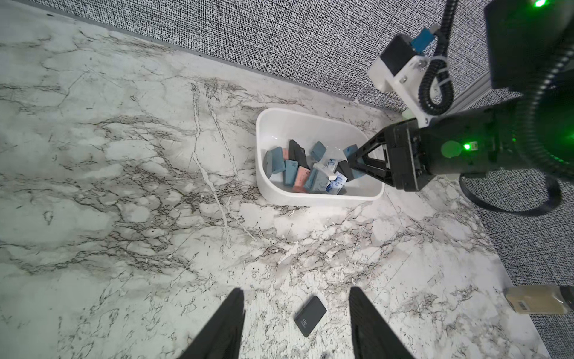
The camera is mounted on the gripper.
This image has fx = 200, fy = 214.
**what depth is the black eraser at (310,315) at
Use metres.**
0.280

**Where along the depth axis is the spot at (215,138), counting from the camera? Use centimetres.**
35.1

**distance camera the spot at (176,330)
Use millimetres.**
225

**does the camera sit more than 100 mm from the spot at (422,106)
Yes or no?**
yes

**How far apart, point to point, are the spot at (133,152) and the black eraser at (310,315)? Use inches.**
13.1

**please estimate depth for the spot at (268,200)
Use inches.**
12.7

